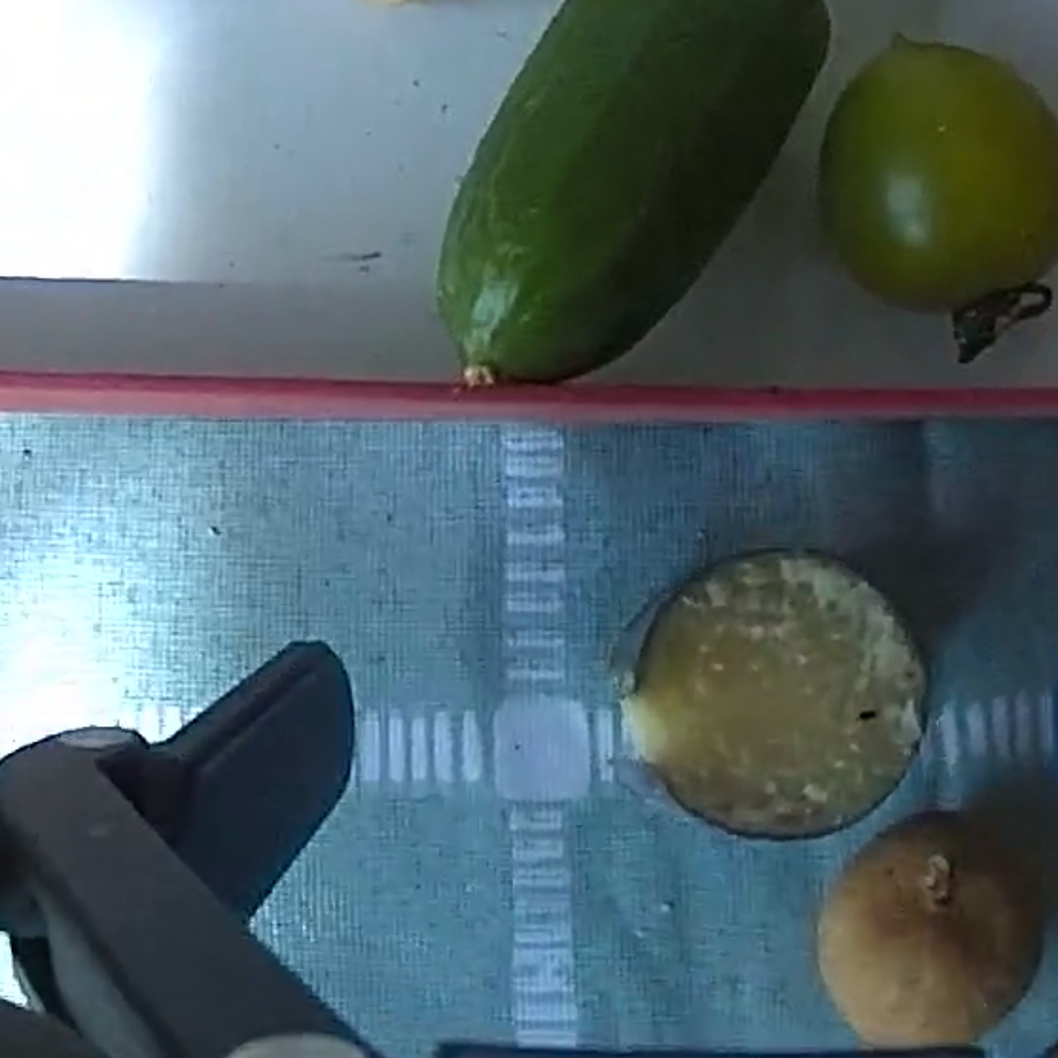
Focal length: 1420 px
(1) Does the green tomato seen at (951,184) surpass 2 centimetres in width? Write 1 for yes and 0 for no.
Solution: 1
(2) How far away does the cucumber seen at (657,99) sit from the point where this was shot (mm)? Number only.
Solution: 166
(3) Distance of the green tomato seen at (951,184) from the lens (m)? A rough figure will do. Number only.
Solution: 0.17
